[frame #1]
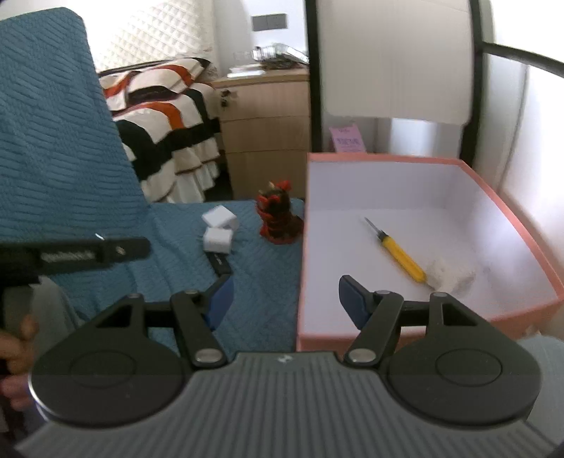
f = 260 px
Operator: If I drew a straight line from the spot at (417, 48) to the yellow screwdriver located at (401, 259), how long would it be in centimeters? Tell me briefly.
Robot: Looks like 35.5 centimetres.
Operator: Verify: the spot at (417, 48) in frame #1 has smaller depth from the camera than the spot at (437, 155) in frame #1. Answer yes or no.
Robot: Yes.
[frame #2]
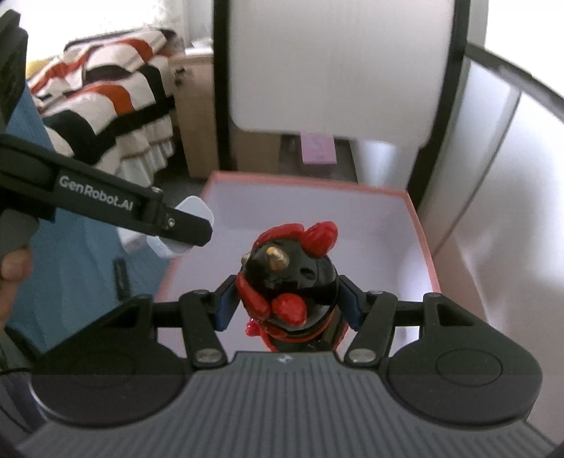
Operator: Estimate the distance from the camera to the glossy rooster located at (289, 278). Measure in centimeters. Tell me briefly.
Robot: Roughly 10.4 centimetres from the viewpoint.
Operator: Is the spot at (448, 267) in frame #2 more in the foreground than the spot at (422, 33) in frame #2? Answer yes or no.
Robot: No.
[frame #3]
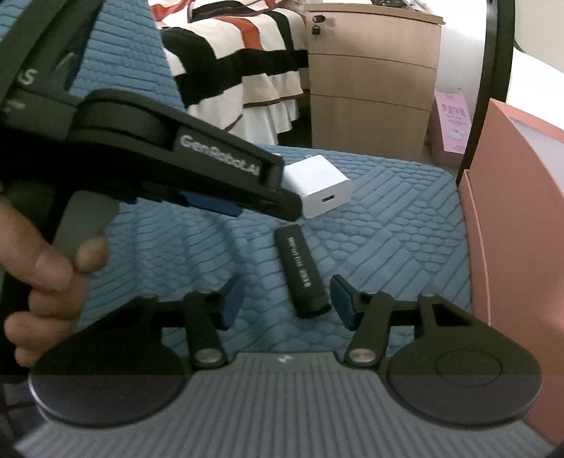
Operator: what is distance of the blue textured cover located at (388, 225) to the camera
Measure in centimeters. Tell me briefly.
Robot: 22.1 centimetres from the camera.
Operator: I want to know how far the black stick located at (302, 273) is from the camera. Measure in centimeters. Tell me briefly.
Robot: It's 19.0 centimetres away.
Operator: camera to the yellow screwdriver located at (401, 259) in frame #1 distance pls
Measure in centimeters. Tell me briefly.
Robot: Approximately 36.7 centimetres.
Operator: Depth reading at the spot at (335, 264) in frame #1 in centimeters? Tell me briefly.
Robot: Approximately 38.6 centimetres.
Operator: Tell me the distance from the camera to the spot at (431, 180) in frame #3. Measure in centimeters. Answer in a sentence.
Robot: The camera is 25.7 centimetres from the spot at (431, 180) in frame #3.
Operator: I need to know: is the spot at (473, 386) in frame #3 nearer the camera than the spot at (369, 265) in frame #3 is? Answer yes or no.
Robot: Yes.
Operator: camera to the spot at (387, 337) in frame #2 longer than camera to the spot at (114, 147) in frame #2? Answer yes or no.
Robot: No.
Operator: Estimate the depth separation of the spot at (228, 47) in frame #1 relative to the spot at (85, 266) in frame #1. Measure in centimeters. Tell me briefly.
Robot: Depth difference is 98.4 centimetres.
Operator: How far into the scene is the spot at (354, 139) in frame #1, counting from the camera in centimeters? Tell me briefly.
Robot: Depth: 126.9 centimetres.
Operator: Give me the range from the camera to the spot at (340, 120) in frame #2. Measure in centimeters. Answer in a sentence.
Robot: The camera is 34.0 centimetres from the spot at (340, 120) in frame #2.
